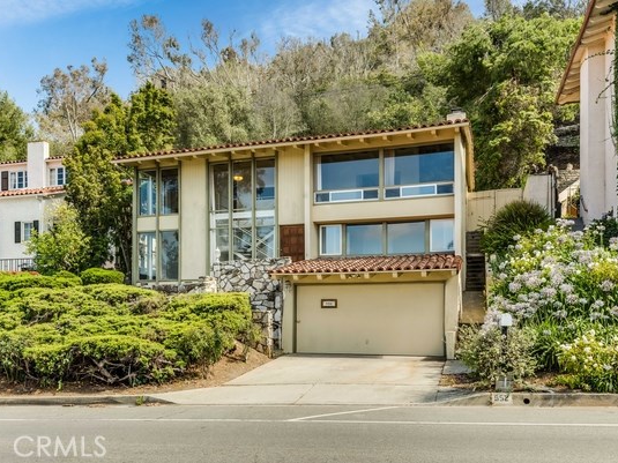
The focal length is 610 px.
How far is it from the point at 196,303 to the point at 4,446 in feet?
25.9

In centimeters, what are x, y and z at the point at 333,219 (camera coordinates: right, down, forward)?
(83, -40, 2075)

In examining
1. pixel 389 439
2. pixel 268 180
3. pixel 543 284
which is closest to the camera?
pixel 389 439

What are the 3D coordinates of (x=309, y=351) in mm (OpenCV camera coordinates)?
(-2, 3737, 18862)

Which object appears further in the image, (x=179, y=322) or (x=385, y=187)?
(x=385, y=187)

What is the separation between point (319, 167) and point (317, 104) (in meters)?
21.8

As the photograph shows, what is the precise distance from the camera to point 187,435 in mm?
8751

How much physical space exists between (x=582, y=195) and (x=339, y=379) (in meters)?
14.0

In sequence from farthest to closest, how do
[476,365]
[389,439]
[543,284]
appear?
[543,284] → [476,365] → [389,439]

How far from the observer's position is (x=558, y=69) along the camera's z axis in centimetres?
3240

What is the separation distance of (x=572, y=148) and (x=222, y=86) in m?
23.5

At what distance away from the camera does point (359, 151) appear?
20863 millimetres

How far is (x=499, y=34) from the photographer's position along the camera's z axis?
31.9 meters

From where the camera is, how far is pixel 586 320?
1278cm

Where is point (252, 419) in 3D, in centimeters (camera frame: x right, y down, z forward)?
(-94, 312, 1002)

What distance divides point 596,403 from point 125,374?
9.70m

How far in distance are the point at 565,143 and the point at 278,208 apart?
23.0 metres

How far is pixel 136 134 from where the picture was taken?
91.4ft

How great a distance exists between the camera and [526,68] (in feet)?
99.0

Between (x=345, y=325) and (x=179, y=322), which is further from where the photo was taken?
(x=345, y=325)

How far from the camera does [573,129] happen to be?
36.9 meters

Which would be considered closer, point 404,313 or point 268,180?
point 404,313

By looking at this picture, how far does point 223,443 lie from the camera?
813cm
